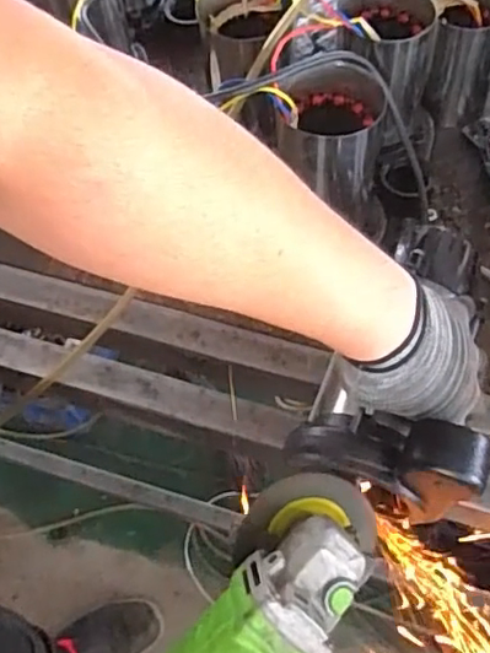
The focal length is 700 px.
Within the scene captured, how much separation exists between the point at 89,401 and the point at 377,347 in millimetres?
336

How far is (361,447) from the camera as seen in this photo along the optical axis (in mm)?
478

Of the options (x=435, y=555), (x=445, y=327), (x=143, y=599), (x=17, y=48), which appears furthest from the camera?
(x=143, y=599)

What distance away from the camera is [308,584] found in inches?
18.01

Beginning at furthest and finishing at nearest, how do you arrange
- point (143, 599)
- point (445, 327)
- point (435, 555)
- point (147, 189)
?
point (143, 599), point (435, 555), point (445, 327), point (147, 189)

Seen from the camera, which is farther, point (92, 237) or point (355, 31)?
point (355, 31)

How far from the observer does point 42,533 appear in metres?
1.366

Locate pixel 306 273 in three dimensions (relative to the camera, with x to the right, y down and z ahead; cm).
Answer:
(3.0, -2.6, 33.7)

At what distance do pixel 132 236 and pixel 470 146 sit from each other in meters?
0.586

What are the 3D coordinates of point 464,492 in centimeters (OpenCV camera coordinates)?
(14.7, 11.0, 45.7)

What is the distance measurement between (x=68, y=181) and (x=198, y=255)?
6.6 cm

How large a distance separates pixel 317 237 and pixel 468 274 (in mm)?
274

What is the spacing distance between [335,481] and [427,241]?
212 mm

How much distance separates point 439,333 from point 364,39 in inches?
12.38

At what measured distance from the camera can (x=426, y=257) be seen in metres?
0.556

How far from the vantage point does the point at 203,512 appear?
1.203 metres

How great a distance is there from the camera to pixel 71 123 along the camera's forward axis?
0.244 metres

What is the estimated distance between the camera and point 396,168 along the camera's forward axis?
715 millimetres

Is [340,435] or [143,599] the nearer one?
[340,435]

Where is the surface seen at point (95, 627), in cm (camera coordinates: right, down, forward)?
(-25.7, 52.3, 124.9)

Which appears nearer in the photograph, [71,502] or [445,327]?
[445,327]

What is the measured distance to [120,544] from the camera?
52.87 inches

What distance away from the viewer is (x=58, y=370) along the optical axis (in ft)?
2.112
